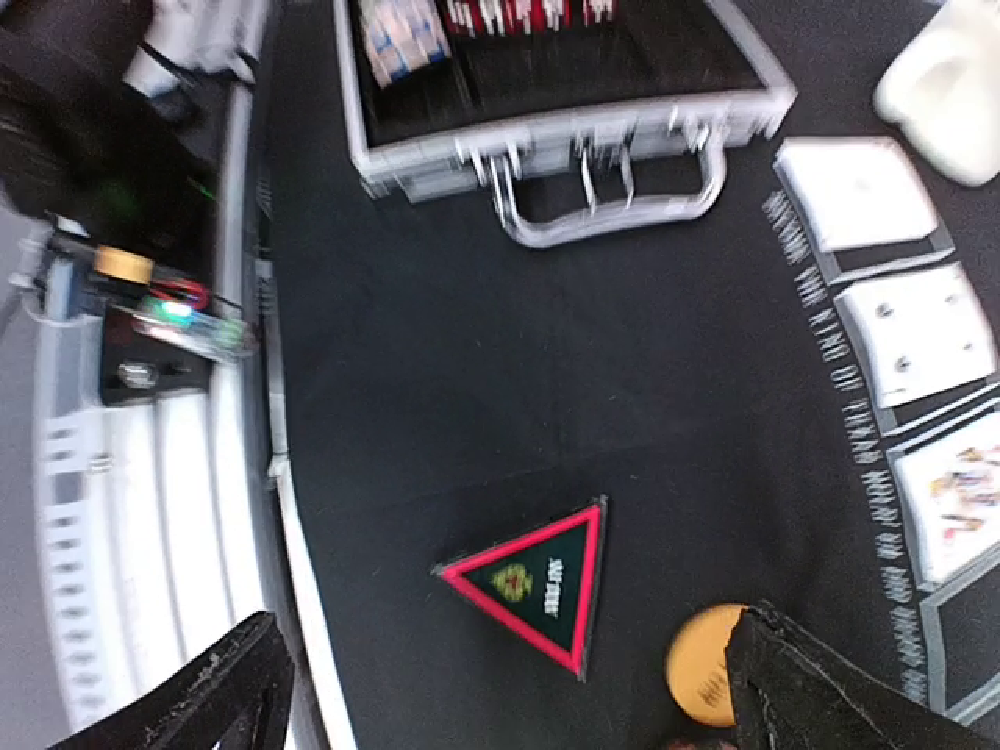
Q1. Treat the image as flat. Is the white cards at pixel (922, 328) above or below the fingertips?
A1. above

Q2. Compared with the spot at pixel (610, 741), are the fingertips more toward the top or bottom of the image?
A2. top

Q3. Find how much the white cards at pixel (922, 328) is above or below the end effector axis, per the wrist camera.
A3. up by 0.6 inches

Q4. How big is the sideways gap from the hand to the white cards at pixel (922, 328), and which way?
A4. right by 8.6 inches

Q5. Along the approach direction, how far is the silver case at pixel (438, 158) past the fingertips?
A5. 6.4 inches

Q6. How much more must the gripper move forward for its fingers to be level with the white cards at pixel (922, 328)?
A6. 5.6 inches

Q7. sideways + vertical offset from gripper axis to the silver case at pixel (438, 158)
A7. left by 1.1 inches / up by 3.1 inches

